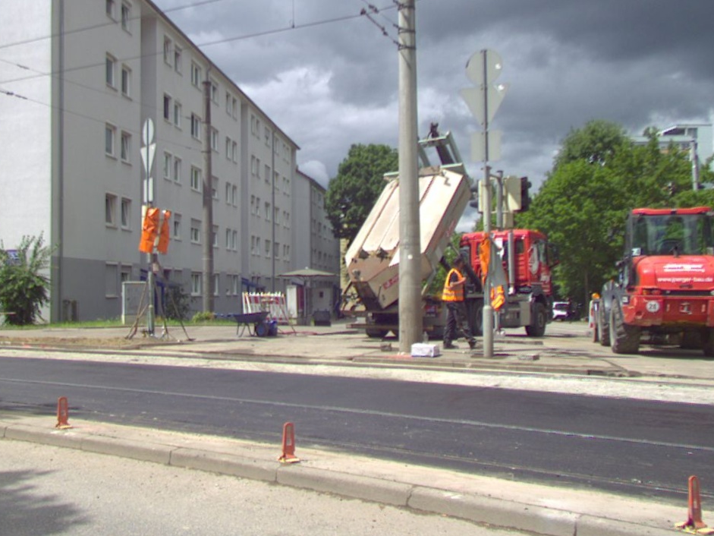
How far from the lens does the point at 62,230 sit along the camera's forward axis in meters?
24.9

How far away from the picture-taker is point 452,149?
20.7 m

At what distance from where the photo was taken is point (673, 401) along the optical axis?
31.7 ft

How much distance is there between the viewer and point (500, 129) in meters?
13.3

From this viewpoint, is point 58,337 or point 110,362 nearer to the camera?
point 110,362

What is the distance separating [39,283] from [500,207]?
14552 millimetres

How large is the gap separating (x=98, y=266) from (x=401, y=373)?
19109mm

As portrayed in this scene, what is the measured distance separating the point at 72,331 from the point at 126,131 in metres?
12.1

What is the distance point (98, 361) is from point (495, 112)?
8.40 m

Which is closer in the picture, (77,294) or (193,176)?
(77,294)

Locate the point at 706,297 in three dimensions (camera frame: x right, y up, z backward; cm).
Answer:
(570, -48, -1387)

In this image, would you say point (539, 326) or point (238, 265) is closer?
point (539, 326)

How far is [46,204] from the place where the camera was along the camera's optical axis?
2428 cm

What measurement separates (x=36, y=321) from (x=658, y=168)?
46999mm

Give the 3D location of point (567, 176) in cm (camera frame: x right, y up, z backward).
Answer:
(1385, 601, -5474)

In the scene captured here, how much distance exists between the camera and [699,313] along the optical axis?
13964 mm

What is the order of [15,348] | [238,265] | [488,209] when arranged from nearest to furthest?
[488,209] < [15,348] < [238,265]

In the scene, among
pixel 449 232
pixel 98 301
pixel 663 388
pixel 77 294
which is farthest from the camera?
pixel 98 301

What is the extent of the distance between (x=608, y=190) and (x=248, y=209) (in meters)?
23.9

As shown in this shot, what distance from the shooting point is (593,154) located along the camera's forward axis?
66053mm

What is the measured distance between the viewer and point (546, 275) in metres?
24.3

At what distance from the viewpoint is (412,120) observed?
14.0 m

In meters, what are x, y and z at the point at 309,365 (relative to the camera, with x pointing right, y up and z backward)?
(-0.83, -1.62, -12.96)
